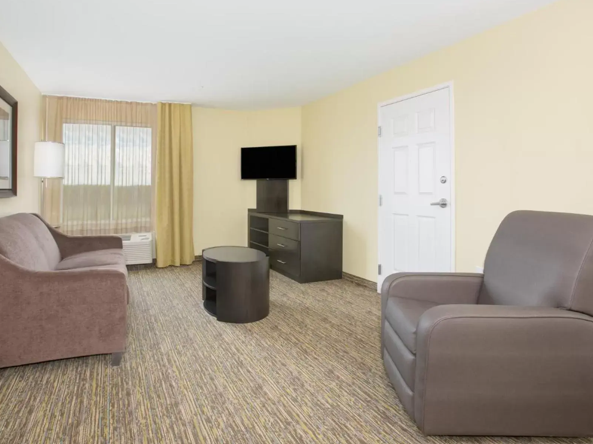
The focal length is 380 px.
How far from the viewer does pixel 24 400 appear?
1964 mm

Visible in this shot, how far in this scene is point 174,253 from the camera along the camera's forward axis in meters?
5.42

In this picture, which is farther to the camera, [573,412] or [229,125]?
[229,125]

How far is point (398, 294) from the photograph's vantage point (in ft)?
7.49

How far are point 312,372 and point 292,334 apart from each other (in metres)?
0.66

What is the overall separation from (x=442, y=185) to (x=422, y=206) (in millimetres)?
304

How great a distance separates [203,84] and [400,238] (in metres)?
2.85

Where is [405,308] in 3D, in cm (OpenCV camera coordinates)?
(58, 46, 204)

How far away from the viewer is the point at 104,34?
299 cm

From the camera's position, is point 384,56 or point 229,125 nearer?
point 384,56

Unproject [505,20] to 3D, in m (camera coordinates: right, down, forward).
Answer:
(1.55, -1.50, 2.85)

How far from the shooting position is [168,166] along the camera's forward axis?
5304 millimetres

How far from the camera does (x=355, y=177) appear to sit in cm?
459

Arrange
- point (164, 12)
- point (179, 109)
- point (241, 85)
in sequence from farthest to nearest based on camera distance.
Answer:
point (179, 109), point (241, 85), point (164, 12)

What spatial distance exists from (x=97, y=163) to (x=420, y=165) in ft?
13.5

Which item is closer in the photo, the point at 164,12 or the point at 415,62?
the point at 164,12

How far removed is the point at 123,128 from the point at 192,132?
36.9 inches

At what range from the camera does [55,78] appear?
162 inches

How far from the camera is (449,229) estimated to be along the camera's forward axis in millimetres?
3383

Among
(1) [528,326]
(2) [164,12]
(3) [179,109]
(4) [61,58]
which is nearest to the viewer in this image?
(1) [528,326]

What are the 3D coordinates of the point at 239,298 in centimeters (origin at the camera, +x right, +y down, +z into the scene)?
(-49, 65, 320)

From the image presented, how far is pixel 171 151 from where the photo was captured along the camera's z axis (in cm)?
532

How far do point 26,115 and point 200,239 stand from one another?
8.91ft
